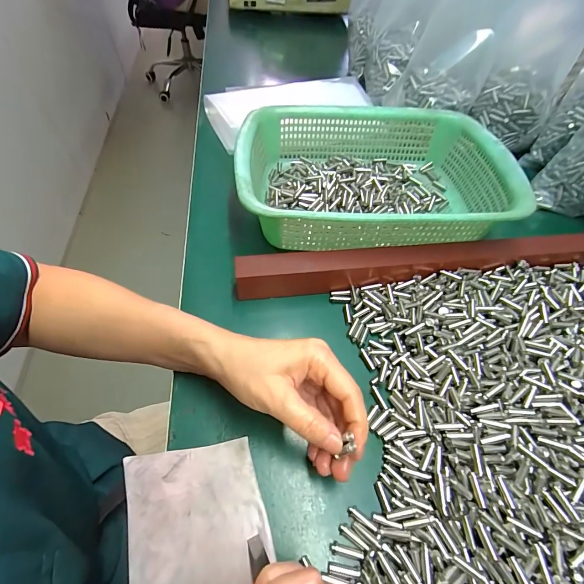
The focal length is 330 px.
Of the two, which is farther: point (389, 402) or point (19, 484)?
point (389, 402)

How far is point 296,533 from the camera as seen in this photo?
0.22 m

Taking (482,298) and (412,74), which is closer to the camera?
(482,298)

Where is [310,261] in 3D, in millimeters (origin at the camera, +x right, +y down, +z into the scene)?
(18, -30, 317)

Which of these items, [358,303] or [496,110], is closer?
[358,303]

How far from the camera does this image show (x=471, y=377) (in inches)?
10.74

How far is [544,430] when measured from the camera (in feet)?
0.81

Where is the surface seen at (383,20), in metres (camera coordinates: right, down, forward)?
(0.151, -0.446, 0.534)

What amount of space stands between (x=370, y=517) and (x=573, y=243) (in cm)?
35.3

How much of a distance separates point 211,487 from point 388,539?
124 mm

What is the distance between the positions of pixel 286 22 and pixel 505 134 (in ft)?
2.33

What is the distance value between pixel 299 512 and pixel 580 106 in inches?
23.07

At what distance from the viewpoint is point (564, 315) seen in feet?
1.03

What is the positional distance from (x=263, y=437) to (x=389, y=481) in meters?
0.10

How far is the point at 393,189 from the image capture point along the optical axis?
0.41 m

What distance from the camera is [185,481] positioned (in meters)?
0.23

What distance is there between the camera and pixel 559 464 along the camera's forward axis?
23.4cm

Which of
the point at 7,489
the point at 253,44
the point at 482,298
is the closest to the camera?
the point at 7,489

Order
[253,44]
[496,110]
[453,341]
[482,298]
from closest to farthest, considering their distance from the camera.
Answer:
[453,341] < [482,298] < [496,110] < [253,44]

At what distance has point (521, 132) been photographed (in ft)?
1.56

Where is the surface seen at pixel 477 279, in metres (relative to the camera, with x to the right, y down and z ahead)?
(0.192, -0.013, 0.336)

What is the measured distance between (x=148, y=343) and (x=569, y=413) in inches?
13.06

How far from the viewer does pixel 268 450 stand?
0.25 metres
